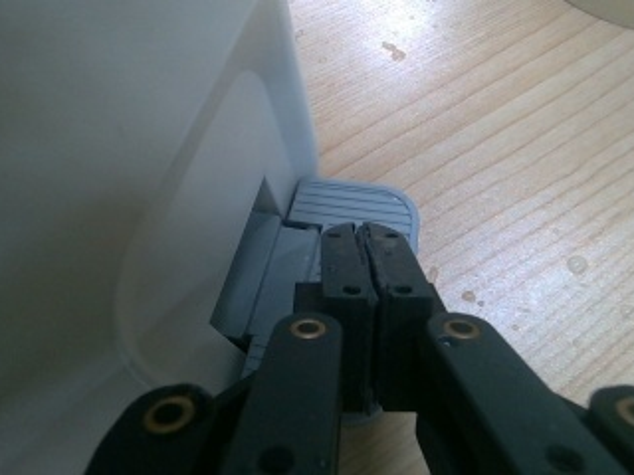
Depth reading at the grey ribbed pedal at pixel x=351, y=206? 118 mm.
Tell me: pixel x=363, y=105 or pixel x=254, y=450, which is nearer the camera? Pixel x=254, y=450.
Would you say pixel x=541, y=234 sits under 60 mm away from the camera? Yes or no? No.
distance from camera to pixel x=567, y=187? 133 mm.
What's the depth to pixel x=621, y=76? 150 mm.
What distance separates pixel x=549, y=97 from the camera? 151 mm.
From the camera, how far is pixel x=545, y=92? 153 mm.
